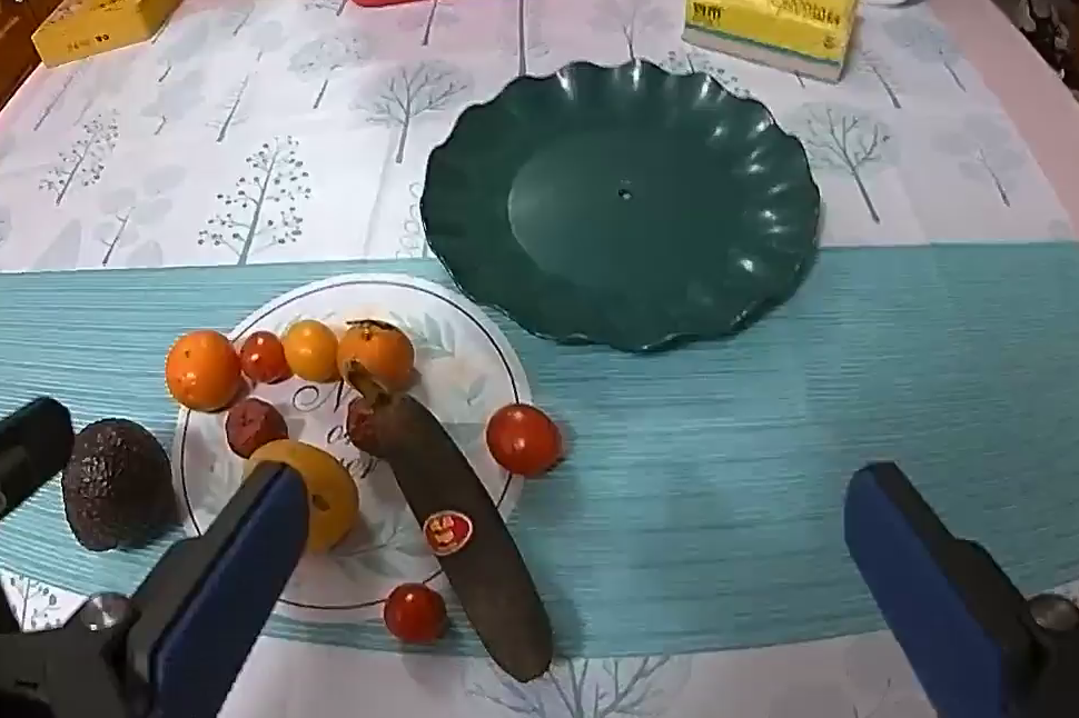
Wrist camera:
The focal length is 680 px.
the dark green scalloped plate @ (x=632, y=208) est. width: 23.9 cm.
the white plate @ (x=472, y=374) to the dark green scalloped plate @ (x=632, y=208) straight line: 14.2 cm.
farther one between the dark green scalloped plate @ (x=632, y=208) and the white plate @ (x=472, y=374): The dark green scalloped plate.
